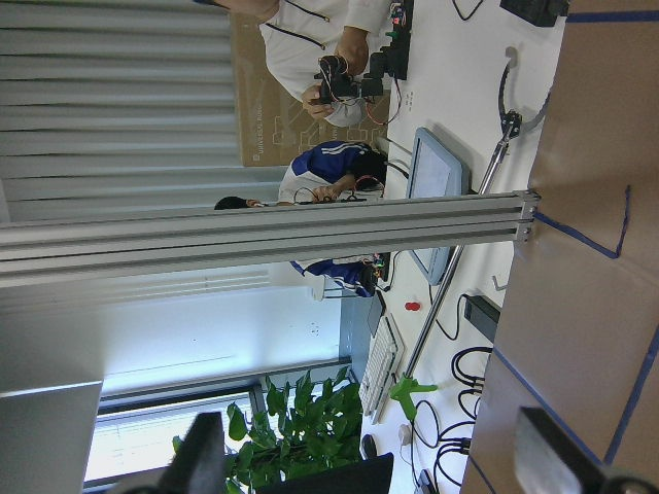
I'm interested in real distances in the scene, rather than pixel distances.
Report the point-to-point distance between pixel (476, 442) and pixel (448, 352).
9.5 in
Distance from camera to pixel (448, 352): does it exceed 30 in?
Yes
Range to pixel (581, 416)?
23.5 in
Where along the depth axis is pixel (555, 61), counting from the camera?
27.0 in
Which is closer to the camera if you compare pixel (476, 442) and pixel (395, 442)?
Pixel (476, 442)
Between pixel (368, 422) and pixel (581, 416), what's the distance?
45.3 in
